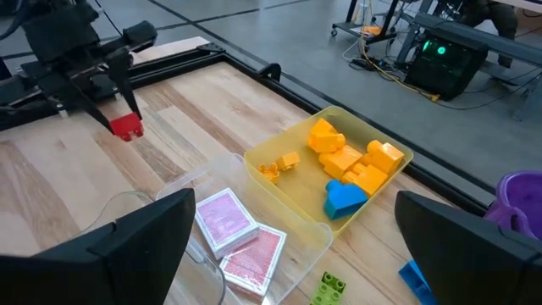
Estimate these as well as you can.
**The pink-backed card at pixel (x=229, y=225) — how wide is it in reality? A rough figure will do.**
64 millimetres

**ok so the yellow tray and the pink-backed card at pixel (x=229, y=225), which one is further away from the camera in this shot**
the yellow tray

